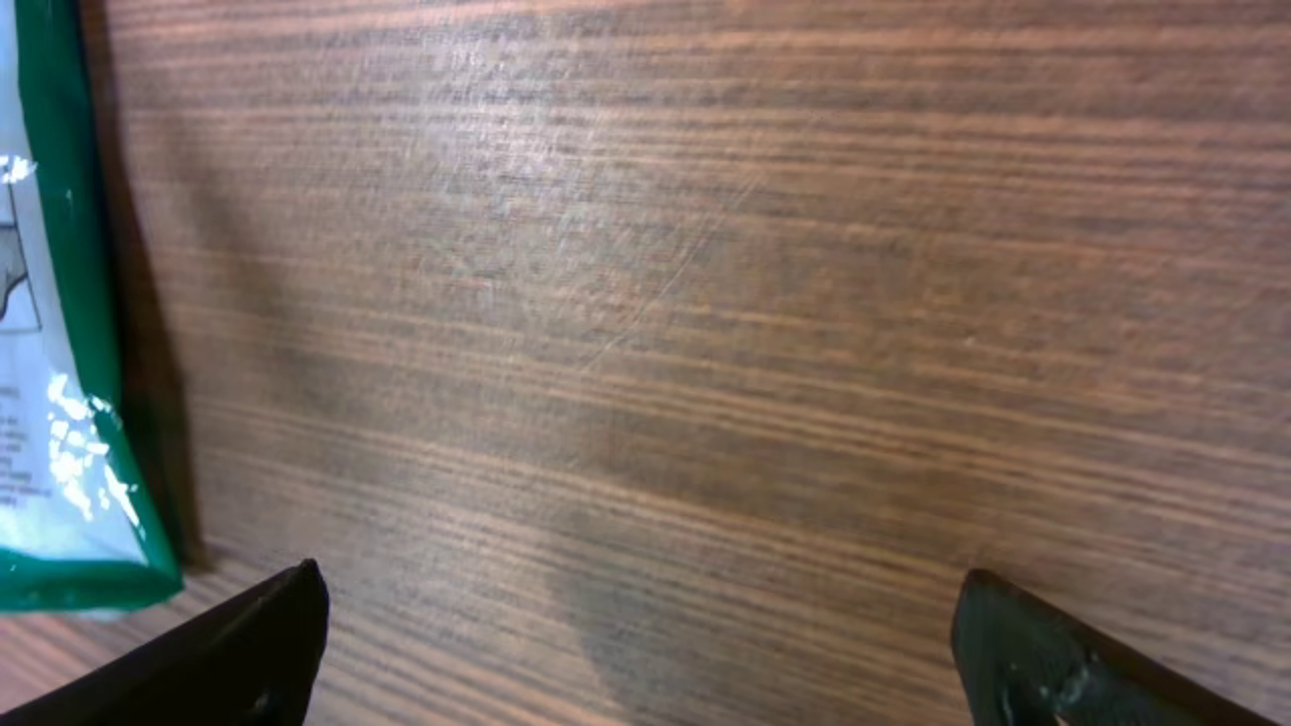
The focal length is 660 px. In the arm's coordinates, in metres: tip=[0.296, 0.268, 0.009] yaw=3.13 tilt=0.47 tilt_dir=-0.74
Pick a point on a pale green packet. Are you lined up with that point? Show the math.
Pale green packet: pixel (87, 557)
Where the gripper would land: (680, 548)
Gap right in the image ≈ -0.155 m
Gap up in the image ≈ -0.024 m
Image right, in the arm's axes = (cos(yaw), sin(yaw)) = (cos(3.13), sin(3.13)) = (-1.000, 0.012)
Image up, in the arm's axes = (-sin(yaw), cos(yaw)) = (-0.012, -1.000)
Move = gap right · image right + gap up · image up = -0.155 · (-1.000, 0.012) + (-0.024) · (-0.012, -1.000) = (0.155, 0.022) m
New position = tip + move = (0.296, 0.268) + (0.155, 0.022) = (0.451, 0.290) m
Length of the move = √(0.155² + 0.022²) = 0.157 m
Lined up (within 0.02 m)? 0.157 ≥ 0.02, so no
